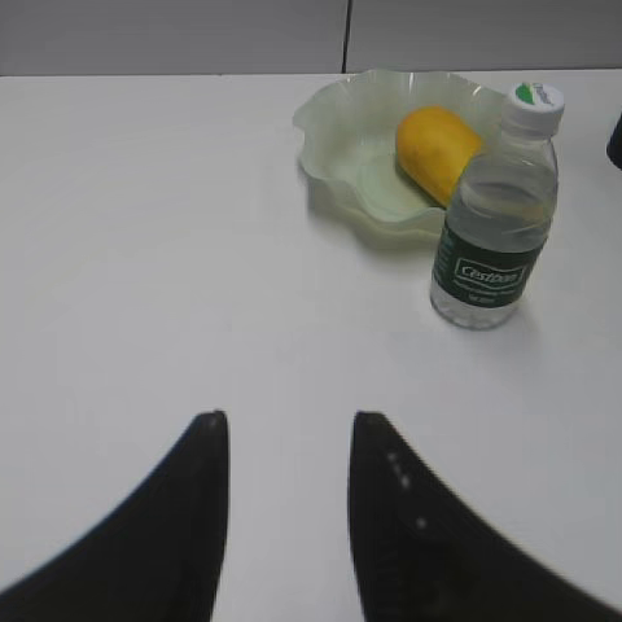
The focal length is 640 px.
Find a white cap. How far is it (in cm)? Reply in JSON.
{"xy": [534, 104], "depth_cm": 34.3}
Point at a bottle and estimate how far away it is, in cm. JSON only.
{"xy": [502, 204], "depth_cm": 37.9}
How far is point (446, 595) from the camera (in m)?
0.07
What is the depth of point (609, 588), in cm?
33.5
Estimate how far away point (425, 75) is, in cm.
59.3
